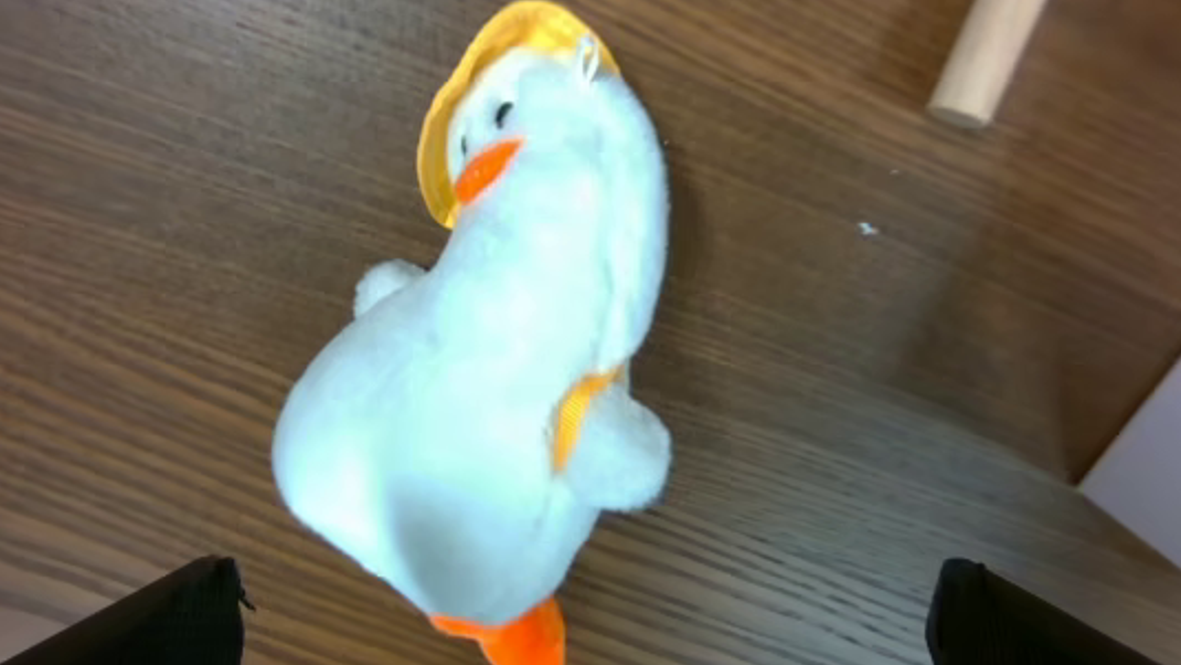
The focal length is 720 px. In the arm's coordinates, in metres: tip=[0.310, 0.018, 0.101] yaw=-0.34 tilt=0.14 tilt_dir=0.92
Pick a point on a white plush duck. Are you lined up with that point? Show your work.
White plush duck: at (464, 429)
Where the gripper would land: (576, 450)
Gap right in the picture ≈ -0.021 m
Gap up in the picture ≈ 0.003 m
Picture right, in the arm's axes = (cos(yaw), sin(yaw)) = (cos(-0.34), sin(-0.34)) = (0.943, -0.333)
Picture up, in the arm's axes = (-sin(yaw), cos(yaw)) = (0.333, 0.943)
Move = gap right * picture right + gap up * picture up = -0.021 * (0.943, -0.333) + 0.003 * (0.333, 0.943) = (-0.019, 0.010) m
Goal = tip + move = (0.310, 0.018) + (-0.019, 0.010) = (0.291, 0.028) m
Distance to move = sqrt((-0.019)^2 + 0.010^2) = 0.021 m
Lined up (within 0.02 m)? 0.021 >= 0.02, so no
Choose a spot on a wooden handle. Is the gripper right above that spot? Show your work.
Wooden handle: at (998, 20)
Where the gripper would land: (576, 450)
Gap right in the picture ≈ 0.100 m
Gap up in the picture ≈ 0.082 m
Picture right, in the arm's axes = (cos(yaw), sin(yaw)) = (cos(-0.34), sin(-0.34)) = (0.943, -0.333)
Picture up, in the arm's axes = (-sin(yaw), cos(yaw)) = (0.333, 0.943)
Move = gap right * picture right + gap up * picture up = 0.100 * (0.943, -0.333) + 0.082 * (0.333, 0.943) = (0.122, 0.044) m
Goal = tip + move = (0.310, 0.018) + (0.122, 0.044) = (0.432, 0.062) m
Distance to move = sqrt(0.122^2 + 0.044^2) = 0.130 m
Lined up (within 0.02 m)? 0.130 >= 0.02, so no
